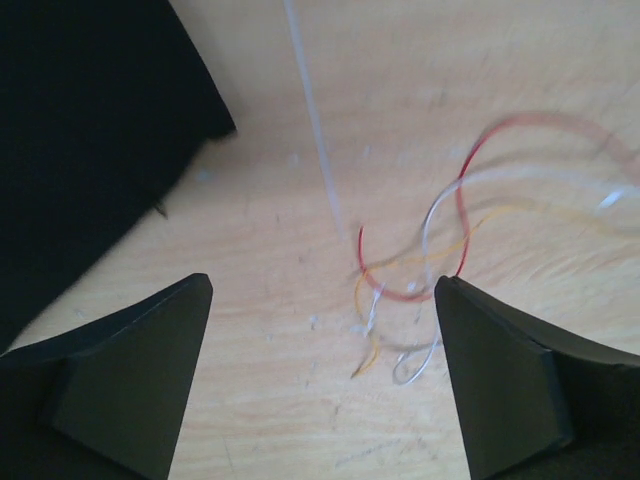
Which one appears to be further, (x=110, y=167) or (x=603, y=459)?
(x=110, y=167)

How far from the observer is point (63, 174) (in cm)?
24.0

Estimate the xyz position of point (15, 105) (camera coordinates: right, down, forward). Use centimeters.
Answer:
(-16.8, -7.5, 21.4)

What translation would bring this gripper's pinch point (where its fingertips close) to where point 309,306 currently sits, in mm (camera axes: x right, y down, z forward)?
(-2, 30, 138)

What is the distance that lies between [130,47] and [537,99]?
0.911 ft

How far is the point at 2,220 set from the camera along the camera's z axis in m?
0.231

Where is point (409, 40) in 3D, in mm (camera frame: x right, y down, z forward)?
(64, -144, 279)

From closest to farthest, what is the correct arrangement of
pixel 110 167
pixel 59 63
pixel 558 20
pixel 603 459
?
pixel 603 459 → pixel 59 63 → pixel 110 167 → pixel 558 20

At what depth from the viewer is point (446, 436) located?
292 mm

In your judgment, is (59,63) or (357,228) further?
(357,228)

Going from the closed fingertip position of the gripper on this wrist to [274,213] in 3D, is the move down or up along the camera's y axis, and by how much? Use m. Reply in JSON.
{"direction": "up", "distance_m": 0.038}

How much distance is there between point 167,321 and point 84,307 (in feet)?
0.732

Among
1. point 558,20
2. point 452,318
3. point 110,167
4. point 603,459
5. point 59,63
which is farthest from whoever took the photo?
point 558,20

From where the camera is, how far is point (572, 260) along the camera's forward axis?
11.27 inches

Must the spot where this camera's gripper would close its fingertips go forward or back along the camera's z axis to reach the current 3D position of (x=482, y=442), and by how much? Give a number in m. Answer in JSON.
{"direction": "back", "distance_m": 0.045}

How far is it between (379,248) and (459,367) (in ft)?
0.551

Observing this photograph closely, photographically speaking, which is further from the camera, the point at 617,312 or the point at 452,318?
the point at 617,312

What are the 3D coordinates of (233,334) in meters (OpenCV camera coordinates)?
(-0.064, 0.069, 0.289)

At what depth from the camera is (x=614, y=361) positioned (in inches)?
2.60

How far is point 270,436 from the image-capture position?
0.292 metres

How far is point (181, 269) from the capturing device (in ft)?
0.940

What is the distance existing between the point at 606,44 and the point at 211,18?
0.285 metres

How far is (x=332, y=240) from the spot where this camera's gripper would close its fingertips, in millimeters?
138

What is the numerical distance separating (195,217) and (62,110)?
103mm

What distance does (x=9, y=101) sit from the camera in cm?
21.2

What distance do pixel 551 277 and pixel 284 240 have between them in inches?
7.82

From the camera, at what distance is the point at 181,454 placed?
11.53 inches
